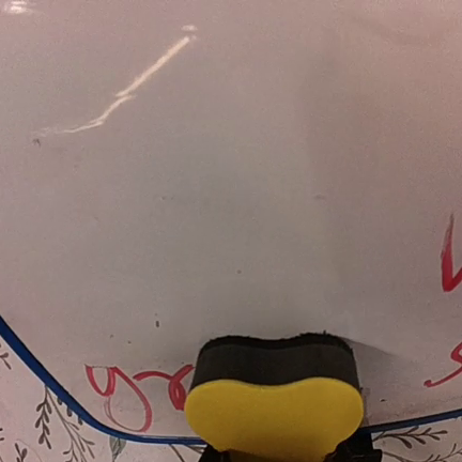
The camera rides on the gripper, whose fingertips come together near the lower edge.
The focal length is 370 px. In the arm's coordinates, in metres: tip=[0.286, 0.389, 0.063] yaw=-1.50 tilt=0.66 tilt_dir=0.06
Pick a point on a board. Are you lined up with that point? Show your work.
Board: pixel (160, 176)
Spot straight below the gripper: (276, 442)
Error right in the image ≈ -0.017 m
Error up in the image ≈ 0.055 m
Image right, in the arm's axes = (cos(yaw), sin(yaw)) = (cos(-1.50), sin(-1.50)) = (0.071, -0.997)
Image up, in the arm's axes = (-sin(yaw), cos(yaw)) = (0.997, 0.071)
Move = error right × image right + error up × image up = -0.017 × (0.071, -0.997) + 0.055 × (0.997, 0.071) = (0.054, 0.021) m
Target = tip + move = (0.286, 0.389) + (0.054, 0.021) = (0.340, 0.410) m
Distance to move = √(0.054² + 0.021²) = 0.058 m
Lined up (within 0.02 m)? 0.058 ≥ 0.02, so no
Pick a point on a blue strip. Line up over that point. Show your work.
Blue strip: pixel (85, 416)
Spot straight below the gripper: (276, 442)
Error right in the image ≈ -0.071 m
Error up in the image ≈ -0.001 m
Image right, in the arm's axes = (cos(yaw), sin(yaw)) = (cos(-1.50), sin(-1.50)) = (0.071, -0.997)
Image up, in the arm's axes = (-sin(yaw), cos(yaw)) = (0.997, 0.071)
Move = error right × image right + error up × image up = -0.071 × (0.071, -0.997) + (-0.001) × (0.997, 0.071) = (-0.006, 0.071) m
Target = tip + move = (0.286, 0.389) + (-0.006, 0.071) = (0.280, 0.460) m
Distance to move = √((-0.006)² + 0.071²) = 0.071 m
Lined up before moving (within 0.02 m)? 0.071 ≥ 0.02, so no
